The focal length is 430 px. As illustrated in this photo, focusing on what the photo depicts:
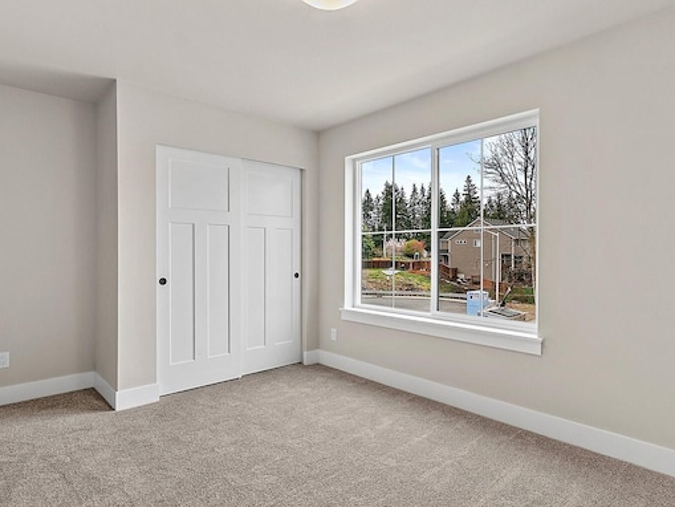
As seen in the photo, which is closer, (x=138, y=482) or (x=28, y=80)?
(x=138, y=482)

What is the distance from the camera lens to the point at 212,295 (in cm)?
383

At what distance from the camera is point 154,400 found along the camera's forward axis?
3.36 m

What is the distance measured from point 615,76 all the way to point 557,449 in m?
2.21

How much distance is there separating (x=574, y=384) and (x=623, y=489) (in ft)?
2.07

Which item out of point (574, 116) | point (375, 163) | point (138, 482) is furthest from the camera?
point (375, 163)

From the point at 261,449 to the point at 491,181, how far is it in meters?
2.45

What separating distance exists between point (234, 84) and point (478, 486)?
3.11 m

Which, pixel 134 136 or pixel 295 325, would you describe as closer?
pixel 134 136

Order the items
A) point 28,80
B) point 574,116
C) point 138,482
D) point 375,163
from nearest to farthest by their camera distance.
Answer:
1. point 138,482
2. point 574,116
3. point 28,80
4. point 375,163

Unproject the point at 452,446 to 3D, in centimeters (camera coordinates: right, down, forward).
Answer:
(70, 118, 261)

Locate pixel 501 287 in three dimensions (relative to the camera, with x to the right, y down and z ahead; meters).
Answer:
(1.21, 0.25, 3.18)

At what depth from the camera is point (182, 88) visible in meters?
3.37

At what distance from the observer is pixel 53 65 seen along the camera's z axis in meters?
2.97

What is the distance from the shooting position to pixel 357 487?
84.9 inches

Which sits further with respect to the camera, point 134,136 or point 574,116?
point 134,136

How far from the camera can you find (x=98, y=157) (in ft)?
12.1

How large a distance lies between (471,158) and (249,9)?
1946 millimetres

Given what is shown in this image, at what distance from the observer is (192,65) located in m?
2.97

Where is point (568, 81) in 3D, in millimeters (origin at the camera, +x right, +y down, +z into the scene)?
(1428, -1062, 2706)

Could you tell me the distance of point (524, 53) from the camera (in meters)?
2.81

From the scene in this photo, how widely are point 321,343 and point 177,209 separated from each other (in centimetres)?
204

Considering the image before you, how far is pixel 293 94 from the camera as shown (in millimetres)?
3518
